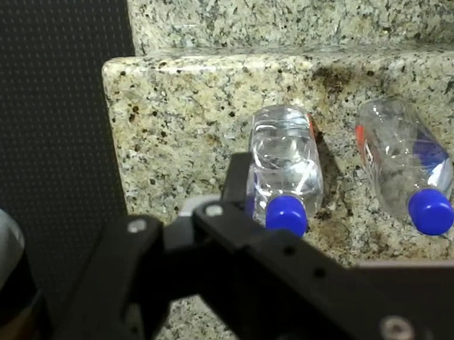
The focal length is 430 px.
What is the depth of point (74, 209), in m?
1.622
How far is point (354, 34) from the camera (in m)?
0.548
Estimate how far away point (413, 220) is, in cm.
31.5
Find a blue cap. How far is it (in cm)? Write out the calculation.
Position in the image: (430, 209)
Edges: (419, 190), (442, 233)
Size in the image = √((442 − 419)² + (233 − 190)²) = 49 px
True size ≈ 3.4 cm
Distance from the camera = focal length × true size ÷ size in the image = 430 × 3.4 ÷ 49 = 29.8 cm
